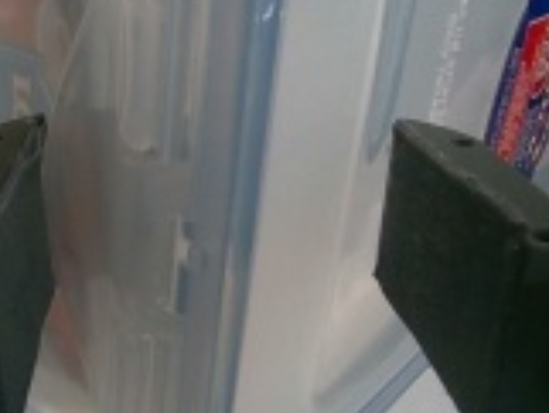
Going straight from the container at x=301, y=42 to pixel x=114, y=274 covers 0.046 meters.
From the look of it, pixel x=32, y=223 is 0.096 meters from the camera.
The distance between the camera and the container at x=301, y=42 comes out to 0.104 meters.
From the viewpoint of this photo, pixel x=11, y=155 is 0.095 meters away.
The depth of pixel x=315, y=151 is 0.119 meters.
